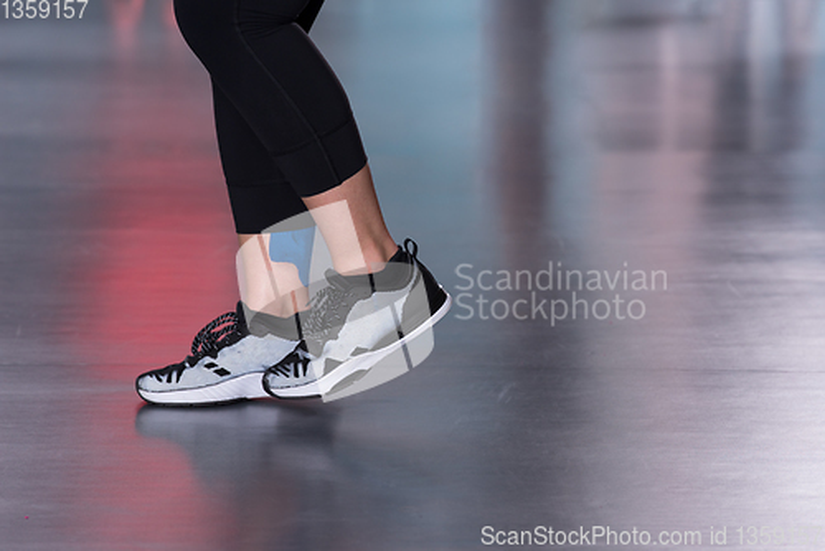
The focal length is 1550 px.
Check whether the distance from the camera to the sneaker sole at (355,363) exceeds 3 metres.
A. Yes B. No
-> B. No
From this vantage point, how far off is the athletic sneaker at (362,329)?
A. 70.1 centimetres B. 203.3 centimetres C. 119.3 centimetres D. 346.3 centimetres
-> B. 203.3 centimetres
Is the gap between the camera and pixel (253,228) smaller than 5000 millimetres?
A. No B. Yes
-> B. Yes
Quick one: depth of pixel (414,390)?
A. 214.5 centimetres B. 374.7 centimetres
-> A. 214.5 centimetres
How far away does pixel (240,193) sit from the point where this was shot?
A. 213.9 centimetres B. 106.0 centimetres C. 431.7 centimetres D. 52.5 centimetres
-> A. 213.9 centimetres
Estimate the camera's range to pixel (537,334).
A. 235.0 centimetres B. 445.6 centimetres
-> A. 235.0 centimetres
